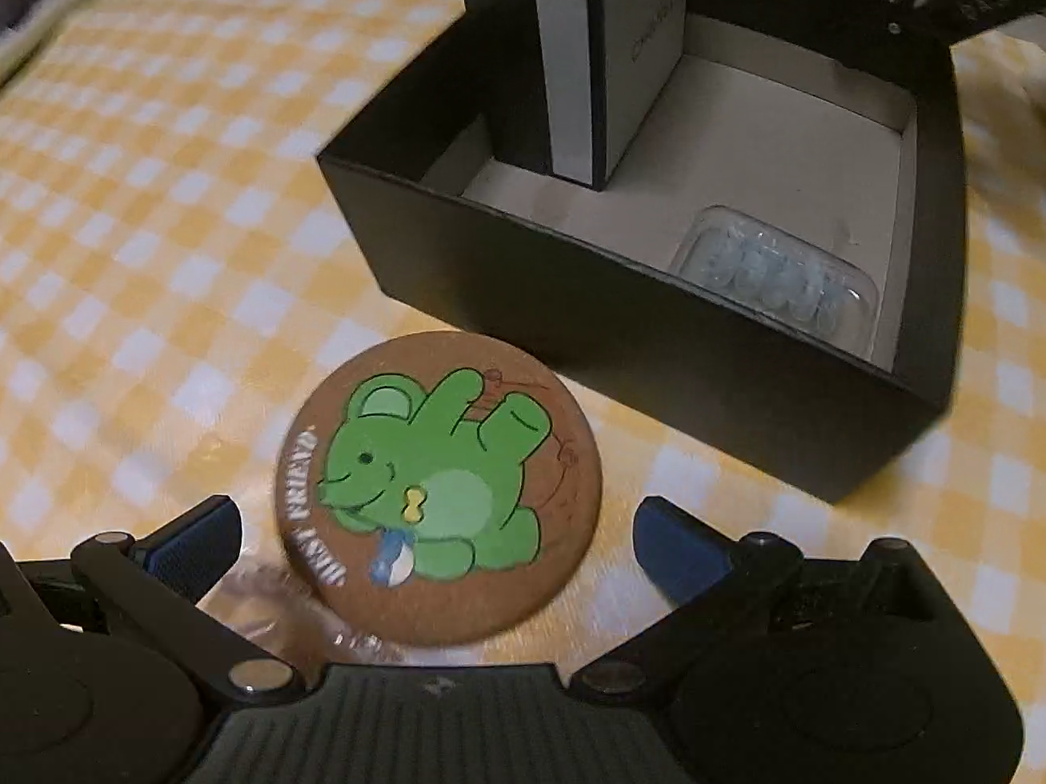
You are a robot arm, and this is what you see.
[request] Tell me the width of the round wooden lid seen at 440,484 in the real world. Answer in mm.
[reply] 91 mm
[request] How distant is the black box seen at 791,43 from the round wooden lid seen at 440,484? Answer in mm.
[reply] 233 mm
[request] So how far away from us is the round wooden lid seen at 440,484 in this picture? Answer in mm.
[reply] 161 mm
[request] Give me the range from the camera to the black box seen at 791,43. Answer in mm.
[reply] 198 mm
